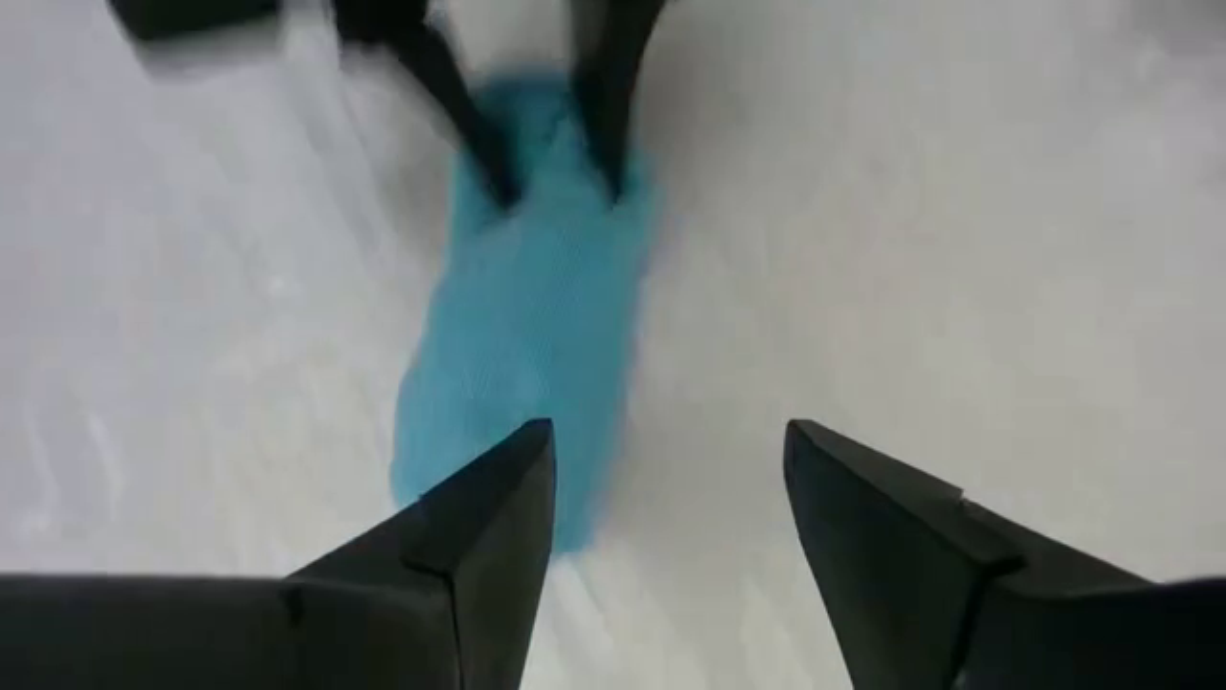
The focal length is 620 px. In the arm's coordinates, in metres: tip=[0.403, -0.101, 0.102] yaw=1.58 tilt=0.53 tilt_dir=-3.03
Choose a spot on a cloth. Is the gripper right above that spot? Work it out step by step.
Cloth: pixel (500, 294)
Spot straight below the gripper: (668, 463)
Offset right in the picture ≈ -0.051 m
Offset up in the picture ≈ 0.050 m
Picture right, in the arm's axes = (cos(yaw), sin(yaw)) = (cos(1.58), sin(1.58)) = (-0.009, 1.000)
Picture up, in the arm's axes = (-sin(yaw), cos(yaw)) = (-1.000, -0.009)
Move = offset right × picture right + offset up × picture up = -0.051 × (-0.009, 1.000) + 0.050 × (-1.000, -0.009) = (-0.050, -0.051) m
New position = tip + move = (0.403, -0.101) + (-0.050, -0.051) = (0.353, -0.152) m
Length of the move = √((-0.050)² + (-0.051)²) = 0.071 m
Lined up (within 0.02 m)? 0.071 ≥ 0.02, so no
